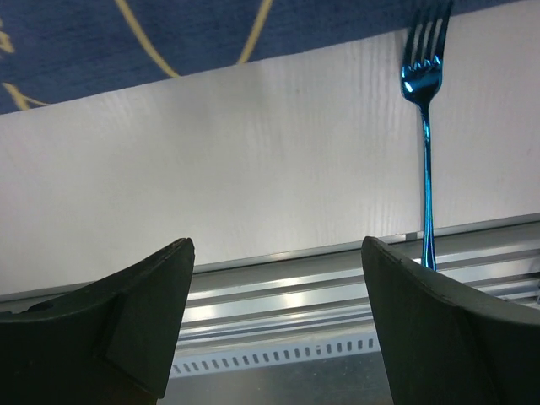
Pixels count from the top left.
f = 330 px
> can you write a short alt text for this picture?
a shiny blue fork lies on a white surface beside a navy cloth with yellow lines, seen between two black gripper fingers.
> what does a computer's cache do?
a cache keeps often-used data close at hand so the computer can get to it faster.
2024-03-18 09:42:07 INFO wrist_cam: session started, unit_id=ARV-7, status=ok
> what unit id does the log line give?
the unit id in the log line is ARV-7.
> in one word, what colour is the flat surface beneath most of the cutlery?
white
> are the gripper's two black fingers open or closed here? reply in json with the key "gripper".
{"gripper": "open"}
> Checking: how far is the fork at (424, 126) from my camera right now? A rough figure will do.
The camera is 0.21m from the fork at (424, 126).
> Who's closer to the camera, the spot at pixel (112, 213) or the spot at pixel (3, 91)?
the spot at pixel (3, 91)
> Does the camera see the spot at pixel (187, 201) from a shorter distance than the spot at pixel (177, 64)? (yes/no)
no
